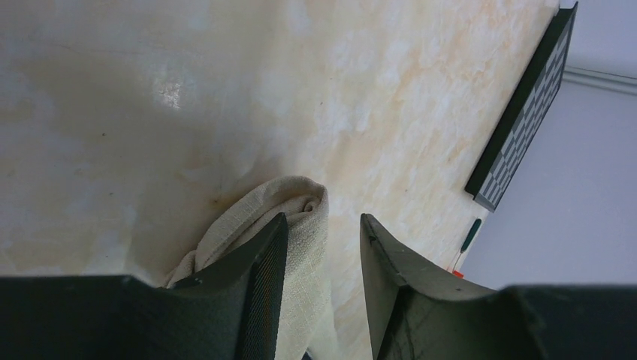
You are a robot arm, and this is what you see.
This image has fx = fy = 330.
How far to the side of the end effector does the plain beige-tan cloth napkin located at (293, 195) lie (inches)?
0.6 inches to the left.
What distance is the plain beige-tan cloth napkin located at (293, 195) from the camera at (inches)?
About 6.3 inches.
